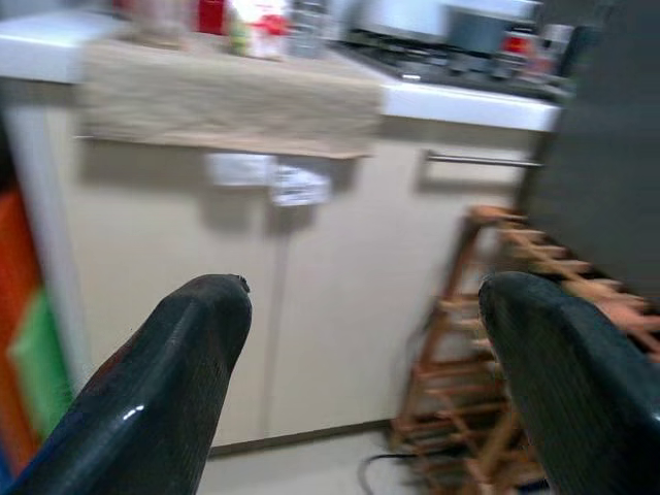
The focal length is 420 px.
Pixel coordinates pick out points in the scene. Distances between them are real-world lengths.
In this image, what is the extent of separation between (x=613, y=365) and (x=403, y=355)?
79.0 cm

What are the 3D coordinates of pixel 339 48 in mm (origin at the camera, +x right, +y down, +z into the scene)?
(8, -405, 848)

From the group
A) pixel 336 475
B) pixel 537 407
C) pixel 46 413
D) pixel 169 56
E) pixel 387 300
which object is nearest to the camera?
pixel 537 407

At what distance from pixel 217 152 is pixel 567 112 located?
1.543 ft

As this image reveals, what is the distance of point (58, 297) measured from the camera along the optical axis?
534 millimetres

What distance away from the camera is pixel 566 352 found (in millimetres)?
69

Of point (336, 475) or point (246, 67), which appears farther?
point (336, 475)

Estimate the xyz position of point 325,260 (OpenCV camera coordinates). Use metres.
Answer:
(-0.016, 0.018, 0.637)

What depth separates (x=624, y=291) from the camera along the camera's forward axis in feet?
1.65

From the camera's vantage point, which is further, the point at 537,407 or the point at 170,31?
the point at 170,31

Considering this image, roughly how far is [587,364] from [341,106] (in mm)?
470

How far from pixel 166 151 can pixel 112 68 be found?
10.1 cm

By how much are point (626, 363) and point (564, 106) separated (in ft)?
2.05

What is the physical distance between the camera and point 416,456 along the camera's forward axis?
918mm

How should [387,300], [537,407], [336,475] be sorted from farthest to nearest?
[336,475] > [387,300] > [537,407]

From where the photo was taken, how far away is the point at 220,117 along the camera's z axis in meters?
0.46

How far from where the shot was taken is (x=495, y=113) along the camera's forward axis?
1.879 ft

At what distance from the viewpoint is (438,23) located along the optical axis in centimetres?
83.3

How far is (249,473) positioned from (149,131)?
0.72m

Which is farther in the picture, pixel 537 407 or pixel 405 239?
pixel 405 239

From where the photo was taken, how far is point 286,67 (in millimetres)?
490

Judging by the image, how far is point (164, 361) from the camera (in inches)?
2.44

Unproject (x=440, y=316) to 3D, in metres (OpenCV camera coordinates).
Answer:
(0.187, 0.120, 0.748)
